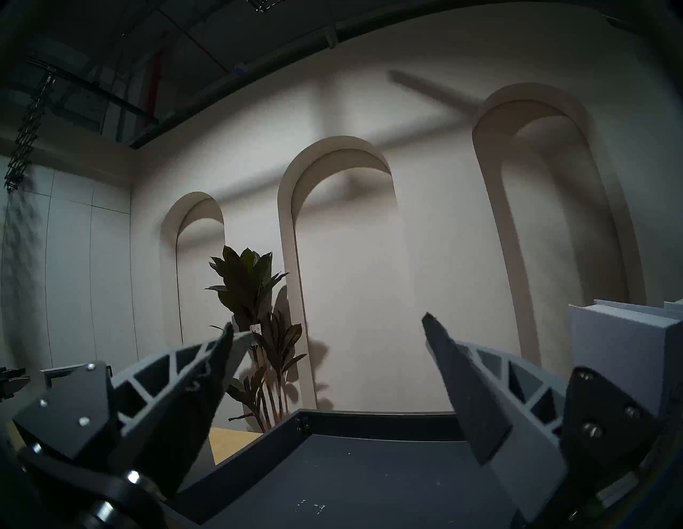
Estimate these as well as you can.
est. distance the surface at (545, 206) to the surface at (527, 100) = 0.74 m
est. distance the surface at (110, 190) to the surface at (338, 89) = 2.28 m
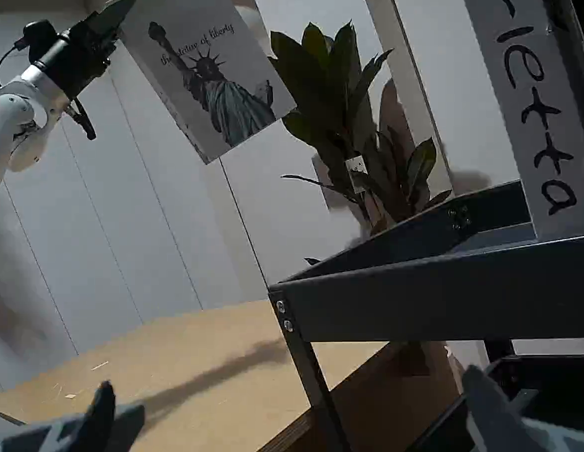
est. distance the surface at (324, 60) to the surface at (360, 273) = 1.42 m
est. distance the surface at (212, 212) to the surface at (393, 7) = 1.38 m
